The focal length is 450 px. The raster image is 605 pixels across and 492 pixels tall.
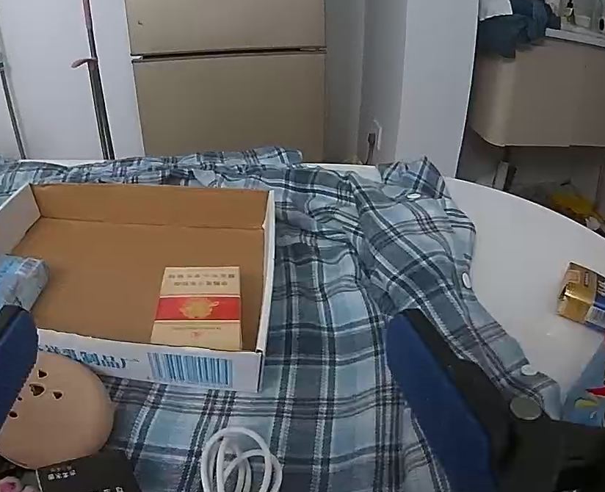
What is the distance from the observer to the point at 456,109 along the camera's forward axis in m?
1.340

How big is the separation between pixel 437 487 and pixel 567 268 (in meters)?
0.277

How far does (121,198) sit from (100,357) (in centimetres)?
18.6

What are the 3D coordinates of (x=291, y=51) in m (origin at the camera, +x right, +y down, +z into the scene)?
(-0.017, -0.503, 1.106)

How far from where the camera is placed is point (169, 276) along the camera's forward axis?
31.3 cm

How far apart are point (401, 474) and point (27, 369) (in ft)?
0.655

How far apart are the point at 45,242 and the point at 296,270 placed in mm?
229

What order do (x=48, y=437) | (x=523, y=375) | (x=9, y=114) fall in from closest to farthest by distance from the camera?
(x=48, y=437) → (x=523, y=375) → (x=9, y=114)

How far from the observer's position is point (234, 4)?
3.309ft

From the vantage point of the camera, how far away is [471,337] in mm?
270

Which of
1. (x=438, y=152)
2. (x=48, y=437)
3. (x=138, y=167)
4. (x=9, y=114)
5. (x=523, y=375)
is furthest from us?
(x=9, y=114)

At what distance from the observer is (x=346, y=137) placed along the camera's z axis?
1.841 metres

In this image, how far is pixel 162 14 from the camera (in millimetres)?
998

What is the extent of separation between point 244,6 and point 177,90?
293mm

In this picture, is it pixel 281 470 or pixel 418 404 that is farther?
pixel 281 470

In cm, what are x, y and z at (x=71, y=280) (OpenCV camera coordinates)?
(-18.4, 3.2, 33.0)

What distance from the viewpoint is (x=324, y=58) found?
1120mm

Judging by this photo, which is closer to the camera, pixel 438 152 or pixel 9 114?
pixel 438 152

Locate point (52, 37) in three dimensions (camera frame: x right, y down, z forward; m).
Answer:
(-0.938, -0.791, 1.397)

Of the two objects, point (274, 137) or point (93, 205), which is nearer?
point (93, 205)

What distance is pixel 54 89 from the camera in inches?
59.88

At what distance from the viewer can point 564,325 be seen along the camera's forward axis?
12.63 inches

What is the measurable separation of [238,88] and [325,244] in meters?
0.875
